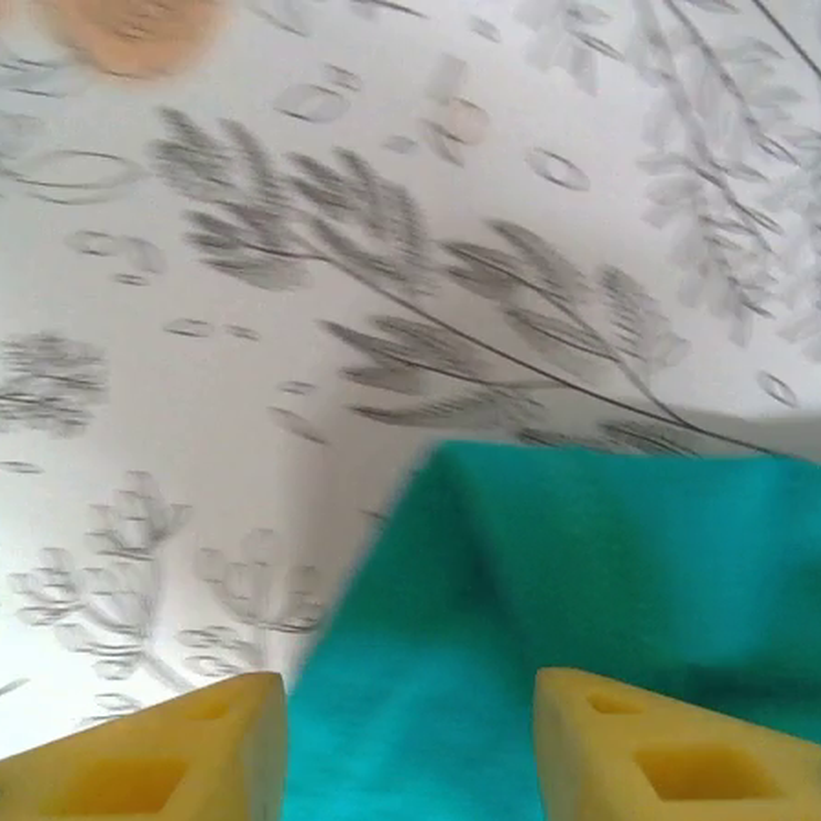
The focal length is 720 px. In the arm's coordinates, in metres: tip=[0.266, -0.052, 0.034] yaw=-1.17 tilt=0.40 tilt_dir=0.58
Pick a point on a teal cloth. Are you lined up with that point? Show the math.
Teal cloth: at (629, 552)
Going straight down, the gripper lands at: (419, 647)
Error right in the image: about 0.032 m
Error up in the image: about 0.016 m
Image right, in the arm's axes = (cos(yaw), sin(yaw)) = (cos(-1.17), sin(-1.17)) = (0.390, -0.921)
Image up, in the arm's axes = (-sin(yaw), cos(yaw)) = (0.921, 0.390)
Move = error right * image right + error up * image up = 0.032 * (0.390, -0.921) + 0.016 * (0.921, 0.390) = (0.027, -0.023) m
Goal = tip + move = (0.266, -0.052) + (0.027, -0.023) = (0.293, -0.075) m
Distance to move = sqrt(0.027^2 + (-0.023)^2) = 0.035 m
Lined up (within 0.02 m)? 0.035 >= 0.02, so no
